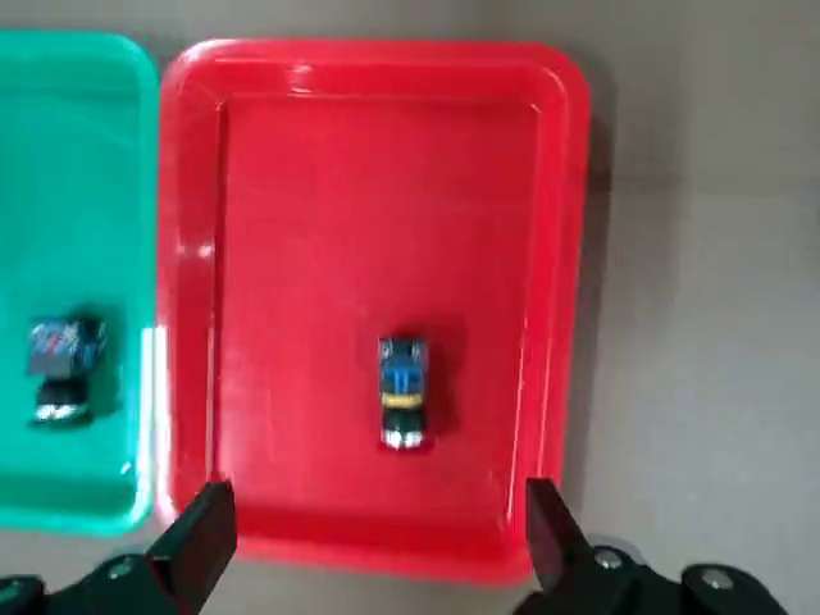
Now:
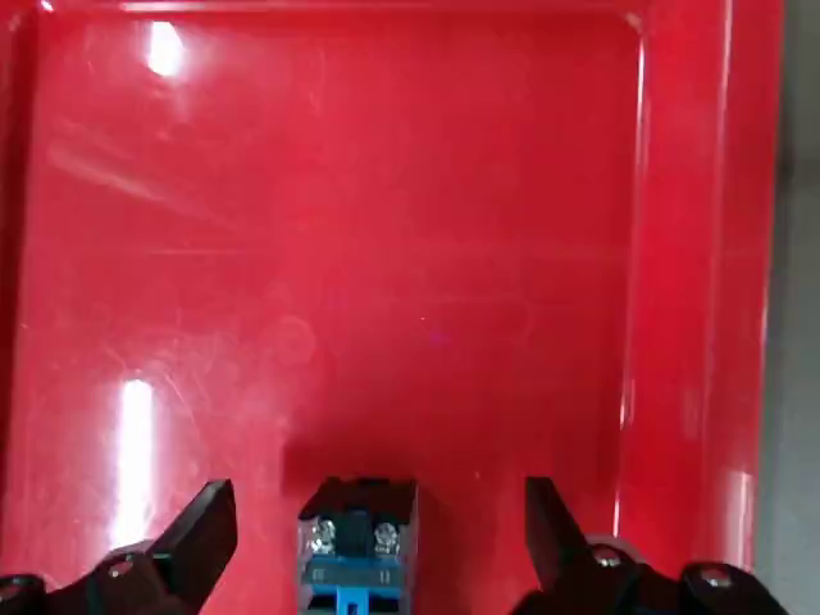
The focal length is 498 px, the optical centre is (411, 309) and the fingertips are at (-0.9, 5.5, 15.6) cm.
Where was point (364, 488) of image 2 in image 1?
[403, 333]
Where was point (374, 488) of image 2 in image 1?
[408, 332]
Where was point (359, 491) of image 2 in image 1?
[401, 334]
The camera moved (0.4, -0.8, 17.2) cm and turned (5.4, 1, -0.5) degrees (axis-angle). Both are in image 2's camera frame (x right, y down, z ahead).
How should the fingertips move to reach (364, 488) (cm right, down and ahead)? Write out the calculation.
In image 1: (403, 333)
Lens distortion: small
Without the rotation = (403, 333) rotated by (-5.4, -1, 0.5) degrees = (394, 380)
Parallax in y = 380 - 488 = -108 px
Pixels from centre = 380 - 309 = 71 px
Depth = (focal length * move down - pixels from centre * move ahead) / parallax = (498 * (-0.8) - 71 * 17.2) / (-108) = (-398.4 - 1221.2) / (-108) = -1619.6 / (-108) = 15.0 cm
Right of the camera = (x - centre x) * depth / focal length = (364 - 411) * 15.0 / 498 = -1.4 cm
Down from the camera = (y - centre y) * depth / focal length = (488 - 309) * 15.0 / 498 = 5.4 cm
Offset = (right, down, depth) - fingertips = (-1.4, 5.4, 15.0) - (-0.9, 5.5, 15.6) = (-0.5, -0.1, -0.6) cm
Between the fingers? yes
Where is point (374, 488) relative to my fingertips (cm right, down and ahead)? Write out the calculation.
In image 1: (408, 332)
Lens distortion: small
Without the rotation = (408, 332) rotated by (-5.4, -1, 0.5) degrees = (399, 379)
Parallax in y = 379 - 488 = -109 px
Pixels from centre = 379 - 309 = 70 px
Depth = (focal length * move down - pixels from centre * move ahead) / parallax = (498 * (-0.8) - 70 * 17.2) / (-109) = (-398.4 - 1204) / (-109) = -1602.4 / (-109) = 14.7 cm
Right of the camera = (x - centre x) * depth / focal length = (374 - 411) * 14.7 / 498 = -1.1 cm
Down from the camera = (y - centre y) * depth / focal length = (488 - 309) * 14.7 / 498 = 5.3 cm
Offset = (right, down, depth) - fingertips = (-1.1, 5.3, 14.7) - (-0.9, 5.5, 15.6) = (-0.2, -0.2, -0.9) cm
Between the fingers? yes
